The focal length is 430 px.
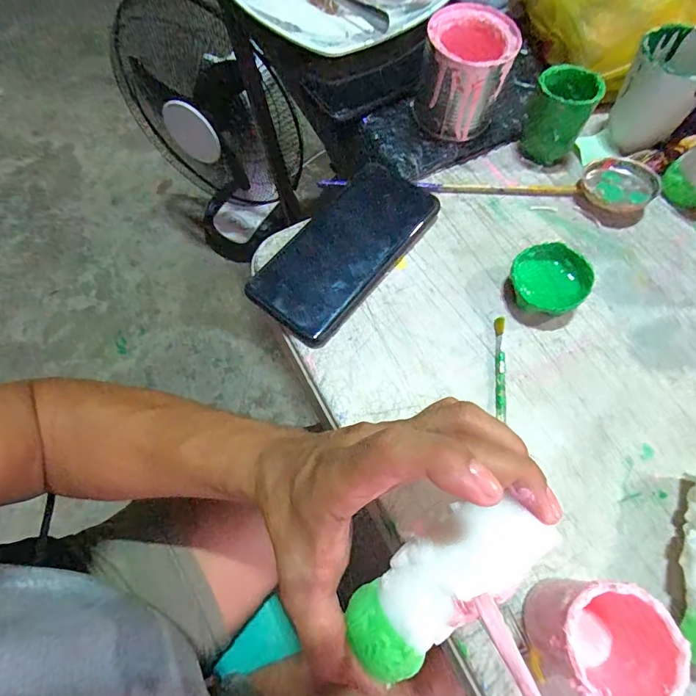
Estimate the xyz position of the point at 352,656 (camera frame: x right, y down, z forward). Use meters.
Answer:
(0.002, 0.144, 0.202)

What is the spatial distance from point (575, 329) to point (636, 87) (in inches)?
8.41

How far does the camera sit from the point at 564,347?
0.315 meters

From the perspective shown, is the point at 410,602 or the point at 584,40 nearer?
the point at 410,602

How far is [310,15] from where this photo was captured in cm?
43.8

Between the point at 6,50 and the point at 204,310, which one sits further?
the point at 6,50

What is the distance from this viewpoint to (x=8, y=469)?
29.1cm

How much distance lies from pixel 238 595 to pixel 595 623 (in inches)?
15.12

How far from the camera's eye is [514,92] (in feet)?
1.357

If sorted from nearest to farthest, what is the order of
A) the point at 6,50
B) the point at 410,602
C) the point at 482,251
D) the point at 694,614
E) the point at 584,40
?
the point at 410,602, the point at 694,614, the point at 482,251, the point at 584,40, the point at 6,50

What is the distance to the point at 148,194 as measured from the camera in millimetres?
1396

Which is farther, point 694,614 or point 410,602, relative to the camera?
point 694,614

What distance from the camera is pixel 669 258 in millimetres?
349

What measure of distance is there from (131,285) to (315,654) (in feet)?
4.070

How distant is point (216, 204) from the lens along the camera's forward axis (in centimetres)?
130.0

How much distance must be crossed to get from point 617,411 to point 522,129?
26.4 cm

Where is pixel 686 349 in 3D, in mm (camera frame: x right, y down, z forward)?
(248, 1, 316)

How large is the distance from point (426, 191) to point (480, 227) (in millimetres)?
57

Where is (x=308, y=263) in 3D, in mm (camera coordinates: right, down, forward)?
(-30, -64, 328)

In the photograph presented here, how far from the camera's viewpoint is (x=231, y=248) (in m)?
1.298

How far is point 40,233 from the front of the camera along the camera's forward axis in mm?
1417

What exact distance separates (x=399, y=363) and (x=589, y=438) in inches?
5.33

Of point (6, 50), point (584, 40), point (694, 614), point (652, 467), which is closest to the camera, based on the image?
point (694, 614)
